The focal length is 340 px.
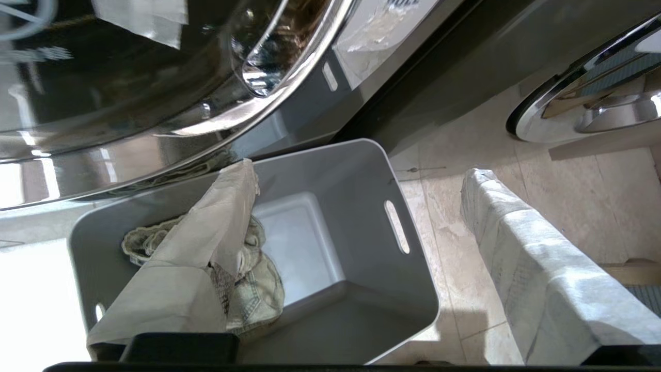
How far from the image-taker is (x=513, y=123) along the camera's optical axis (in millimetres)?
415

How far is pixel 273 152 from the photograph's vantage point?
0.387m

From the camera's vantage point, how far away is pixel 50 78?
0.530 ft

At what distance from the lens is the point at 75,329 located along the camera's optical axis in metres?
0.518

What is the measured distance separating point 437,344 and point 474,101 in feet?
1.871

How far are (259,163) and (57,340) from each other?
0.449 metres

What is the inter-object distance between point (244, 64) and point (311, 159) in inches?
9.48

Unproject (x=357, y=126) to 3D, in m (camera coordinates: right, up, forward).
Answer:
(0.034, 0.090, 0.455)

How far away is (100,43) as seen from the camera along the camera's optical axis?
0.148 meters

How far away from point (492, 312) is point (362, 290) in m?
0.390

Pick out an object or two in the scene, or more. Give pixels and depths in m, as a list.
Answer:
- basket [362,289]: 0.602 m
- clothes [258,289]: 0.567 m

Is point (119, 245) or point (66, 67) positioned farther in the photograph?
point (119, 245)

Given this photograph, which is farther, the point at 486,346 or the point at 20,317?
the point at 486,346

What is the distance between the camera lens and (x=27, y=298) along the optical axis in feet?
1.659

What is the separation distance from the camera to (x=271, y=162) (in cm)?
37.9

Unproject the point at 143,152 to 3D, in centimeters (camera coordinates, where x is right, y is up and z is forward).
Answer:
(-13.7, 2.9, 24.1)

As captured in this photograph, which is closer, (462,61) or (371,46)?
(371,46)

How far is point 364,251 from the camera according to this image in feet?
1.830
